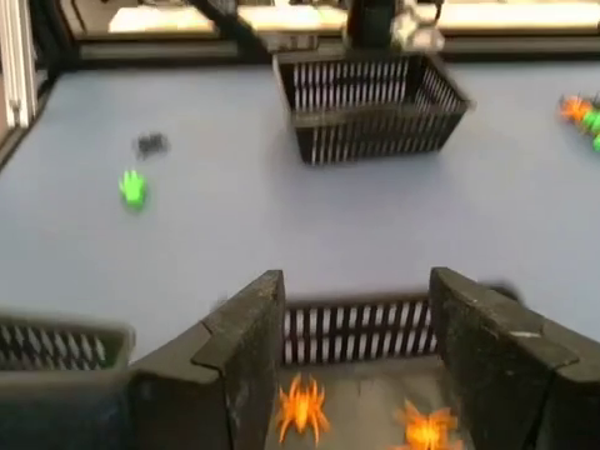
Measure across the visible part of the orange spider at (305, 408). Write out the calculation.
Physical size ~ 2.2 cm
Edges: (280, 407), (322, 409)
Apparent size = sqrt((322 - 280)**2 + (409 - 407)**2) = 42 px
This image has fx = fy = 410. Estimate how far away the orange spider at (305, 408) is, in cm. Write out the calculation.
Distance from the camera = focal length * physical size / apparent size = 410 * 2.2 / 42 = 21.5 cm
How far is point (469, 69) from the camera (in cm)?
48.4
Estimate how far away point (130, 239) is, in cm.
29.8
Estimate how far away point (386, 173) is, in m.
0.35
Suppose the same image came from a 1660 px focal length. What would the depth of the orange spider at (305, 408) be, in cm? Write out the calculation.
Distance from the camera = focal length * physical size / apparent size = 1660 * 2.2 / 42 = 87.0 cm
